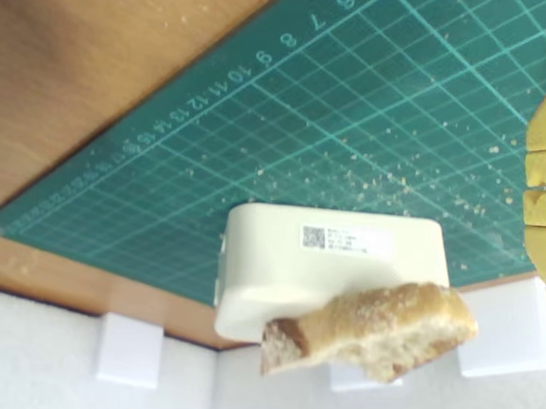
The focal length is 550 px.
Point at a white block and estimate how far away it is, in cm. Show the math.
Position in the image: (513, 346)
Endpoints: (495, 286), (512, 372)
Size in the image = sqrt((512 - 495)^2 + (372 - 286)^2) = 88 px
Physical size: about 6.6 cm
Distance from the camera = focal length * physical size / size in the image = 550 * 6.6 / 88 = 41.2 cm
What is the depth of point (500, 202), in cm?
33.1
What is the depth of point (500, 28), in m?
0.214
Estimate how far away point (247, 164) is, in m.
0.315
